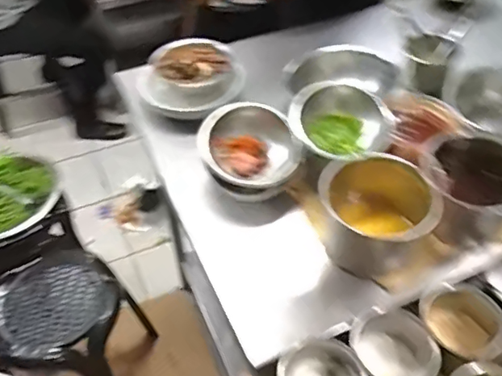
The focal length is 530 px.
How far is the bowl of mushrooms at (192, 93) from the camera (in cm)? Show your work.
Opposite edges: (136, 80), (245, 80)
Physical size ≈ 23.4 cm
Apparent size = 245 - 136 = 109 px
Depth = focal length * physical size / apparent size = 530 * 23.4 / 109 = 113.8 cm
